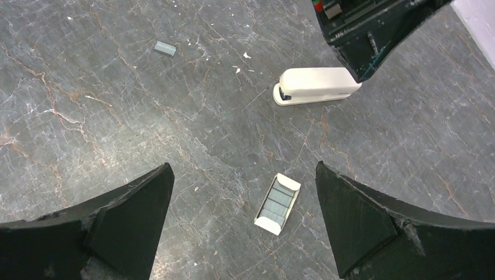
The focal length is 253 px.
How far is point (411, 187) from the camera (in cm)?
32.2
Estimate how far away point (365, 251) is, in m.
0.09
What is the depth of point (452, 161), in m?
0.34
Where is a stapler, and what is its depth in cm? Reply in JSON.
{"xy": [318, 85], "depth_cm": 28.7}
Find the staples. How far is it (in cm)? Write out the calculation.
Position in the image: (165, 48)
Edge pixels: (155, 45), (175, 52)
Apparent size = √((175 - 155)² + (52 - 45)²) = 21 px
Actual size ≈ 2.6 cm
Depth = focal length × actual size / apparent size = 253 × 2.6 / 21 = 31.3 cm
